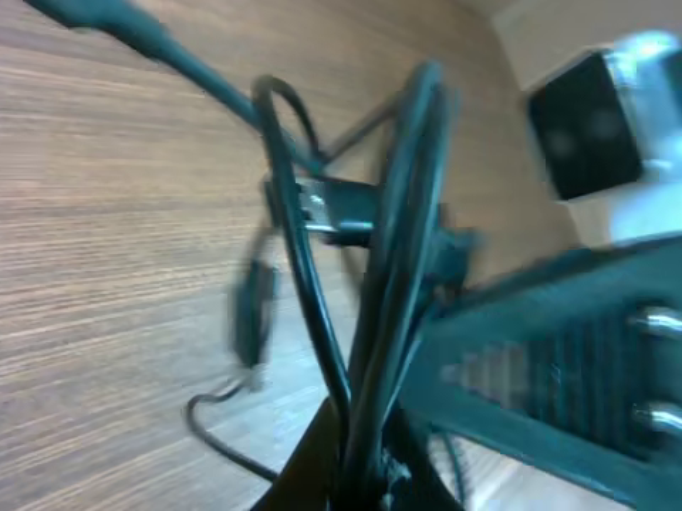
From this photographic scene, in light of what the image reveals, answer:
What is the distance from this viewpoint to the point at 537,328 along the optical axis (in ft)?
0.325

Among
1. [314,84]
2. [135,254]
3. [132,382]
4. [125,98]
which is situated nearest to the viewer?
[132,382]

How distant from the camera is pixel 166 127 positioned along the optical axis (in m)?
0.311

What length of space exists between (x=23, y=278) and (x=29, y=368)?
44 mm

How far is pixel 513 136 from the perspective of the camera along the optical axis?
70.2 cm

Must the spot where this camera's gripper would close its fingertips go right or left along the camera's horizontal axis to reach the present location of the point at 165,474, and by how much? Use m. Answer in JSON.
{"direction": "left", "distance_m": 0.095}

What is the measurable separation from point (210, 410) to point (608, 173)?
0.236 meters

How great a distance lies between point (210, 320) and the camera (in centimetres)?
28.7

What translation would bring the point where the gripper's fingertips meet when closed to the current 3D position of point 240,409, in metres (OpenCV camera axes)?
(-0.064, 0.059, 0.186)

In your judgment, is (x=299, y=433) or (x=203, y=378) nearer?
(x=203, y=378)

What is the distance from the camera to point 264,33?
402 millimetres

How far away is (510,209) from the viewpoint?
24.09 inches

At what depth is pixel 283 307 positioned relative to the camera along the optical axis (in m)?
0.325

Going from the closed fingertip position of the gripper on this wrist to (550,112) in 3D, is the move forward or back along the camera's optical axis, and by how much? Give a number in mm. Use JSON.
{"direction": "forward", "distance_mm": 51}

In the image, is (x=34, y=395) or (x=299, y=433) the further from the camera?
(x=299, y=433)

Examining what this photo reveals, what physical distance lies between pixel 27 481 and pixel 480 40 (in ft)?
2.584

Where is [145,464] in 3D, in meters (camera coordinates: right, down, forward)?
(-0.100, 0.107, 0.239)

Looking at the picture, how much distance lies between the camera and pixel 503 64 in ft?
2.541

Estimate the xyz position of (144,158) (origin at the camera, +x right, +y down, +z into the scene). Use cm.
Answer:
(-12.2, -6.1, 29.3)

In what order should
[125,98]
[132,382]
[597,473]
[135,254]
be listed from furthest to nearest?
[125,98] > [135,254] > [132,382] > [597,473]

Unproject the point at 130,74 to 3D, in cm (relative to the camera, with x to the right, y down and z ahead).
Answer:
(-13.7, -11.8, 30.6)

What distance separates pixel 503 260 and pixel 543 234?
0.146m

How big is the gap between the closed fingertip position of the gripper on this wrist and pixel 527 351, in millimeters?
39

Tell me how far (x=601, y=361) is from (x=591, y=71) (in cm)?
8.5

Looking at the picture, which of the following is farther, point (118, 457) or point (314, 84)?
point (314, 84)

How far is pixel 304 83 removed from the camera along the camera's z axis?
0.417m

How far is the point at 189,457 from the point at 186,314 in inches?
3.14
